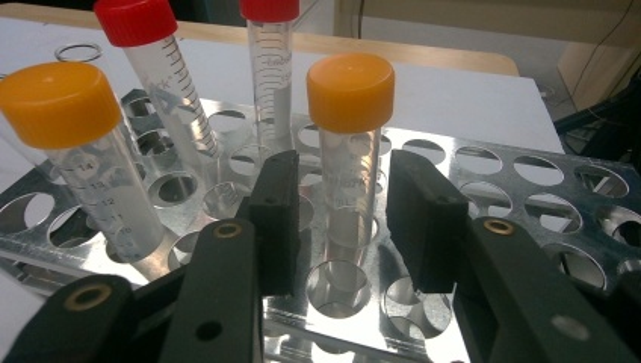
The range offset of pixel (x=626, y=217) beyond the orange-capped tube at (x=349, y=144) is 4cm.
Weighing pixel (x=71, y=218) against pixel (x=496, y=156) for camera distance, the nearer is pixel (x=71, y=218).
Of pixel (x=316, y=324) and pixel (x=47, y=221), the camera is farther from pixel (x=47, y=221).
The difference in camera distance, pixel (x=407, y=37) minus pixel (x=30, y=70), is 202cm.
The real-world distance between pixel (x=626, y=217) and the orange-capped tube at (x=349, y=144) is approximately 11cm.
